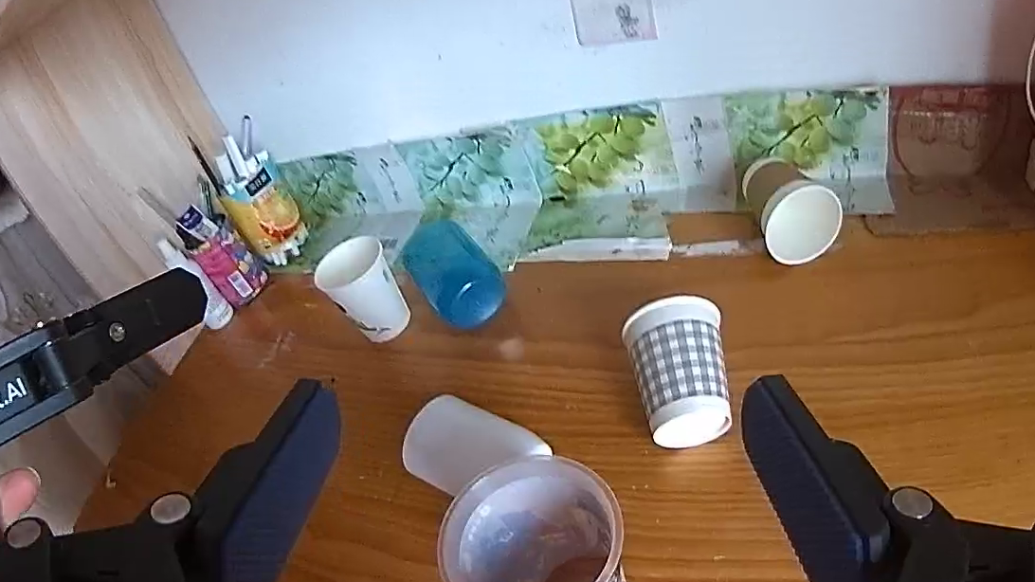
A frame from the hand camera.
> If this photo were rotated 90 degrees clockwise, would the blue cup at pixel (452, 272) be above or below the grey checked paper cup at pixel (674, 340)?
above
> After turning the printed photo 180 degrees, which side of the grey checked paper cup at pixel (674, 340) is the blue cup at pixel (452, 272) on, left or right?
right
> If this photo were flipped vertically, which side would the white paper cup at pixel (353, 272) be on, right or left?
left
